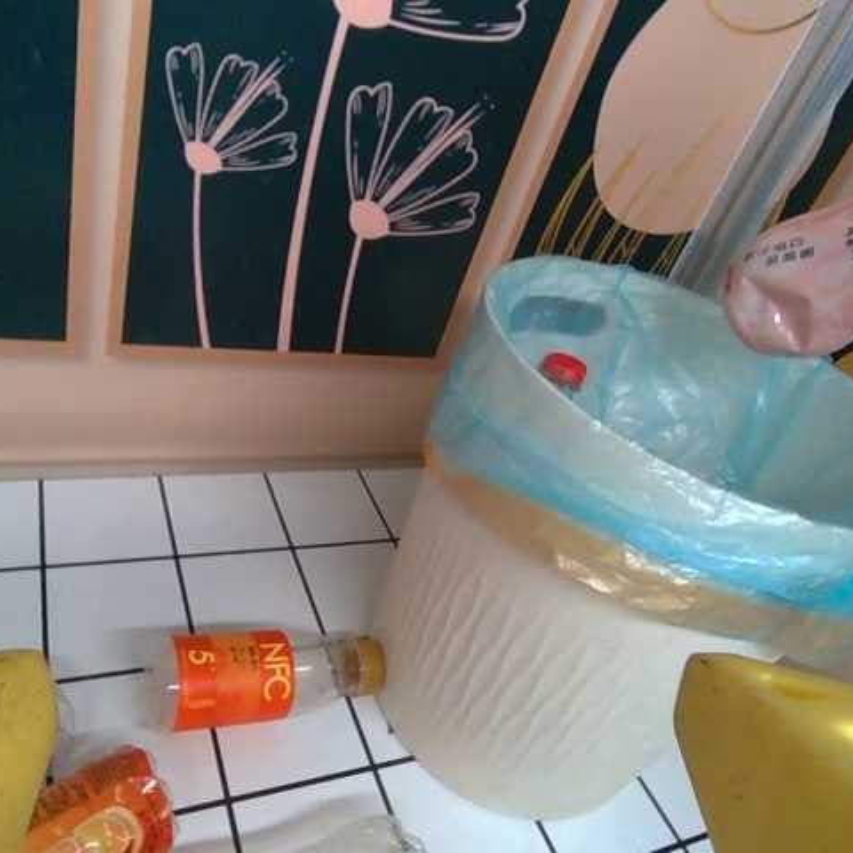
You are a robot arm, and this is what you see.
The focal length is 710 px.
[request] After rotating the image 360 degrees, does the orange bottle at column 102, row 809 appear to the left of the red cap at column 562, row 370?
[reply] Yes.
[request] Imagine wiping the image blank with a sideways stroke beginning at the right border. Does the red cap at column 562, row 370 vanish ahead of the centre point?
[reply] Yes.
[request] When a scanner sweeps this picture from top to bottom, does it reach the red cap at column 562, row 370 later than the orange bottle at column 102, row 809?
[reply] No.
